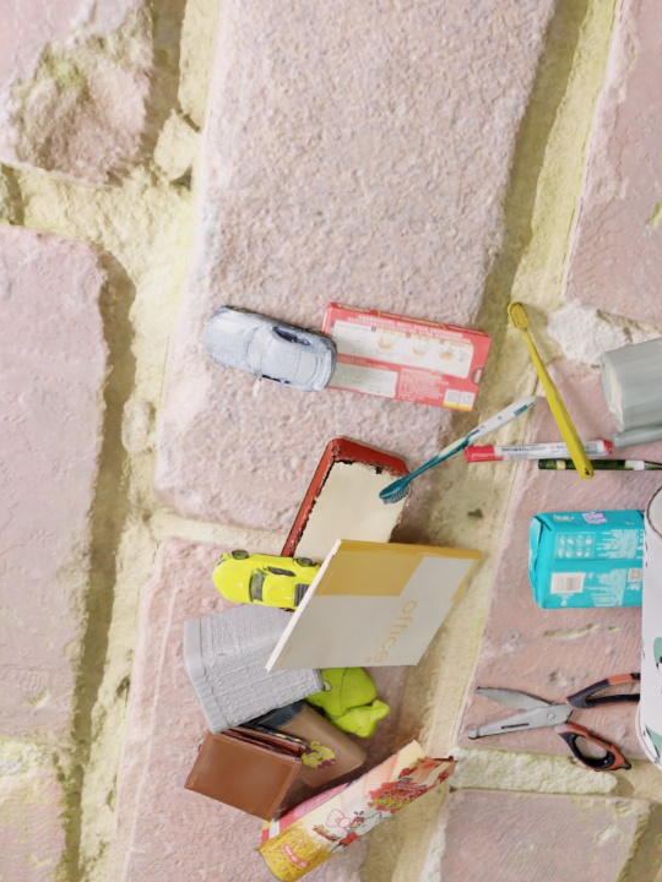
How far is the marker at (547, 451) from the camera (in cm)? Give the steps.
Opposite edges: (464, 455), (613, 448)
Actual size across the view ≈ 14.6 cm
Size in pixels = √((613 - 464)² + (455 - 448)²) = 149 px
Focal length ≈ 1120 px
Distance = focal length · actual size / size in pixels = 1120 · 14.6 / 149 = 109.7 cm
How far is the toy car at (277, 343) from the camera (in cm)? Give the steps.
Opposite edges: (203, 328), (335, 369)
Actual size across the view ≈ 12.2 cm
Size in pixels = √((335 - 203)² + (369 - 328)²) = 138 px
Distance = focal length · actual size / size in pixels = 1120 · 12.2 / 138 = 99.0 cm
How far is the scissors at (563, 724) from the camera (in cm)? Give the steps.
Opposite edges: (476, 693), (638, 693)
Actual size across the view ≈ 17.7 cm
Size in pixels = 638 - 476 = 162 px
Distance = focal length · actual size / size in pixels = 1120 · 17.7 / 162 = 122.4 cm
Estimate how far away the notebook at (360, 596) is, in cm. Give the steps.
Opposite edges: (266, 666), (480, 553)
Actual size across the view ≈ 23.2 cm
Size in pixels = √((480 - 266)² + (666 - 553)²) = 242 px
Distance = focal length · actual size / size in pixels = 1120 · 23.2 / 242 = 107.4 cm
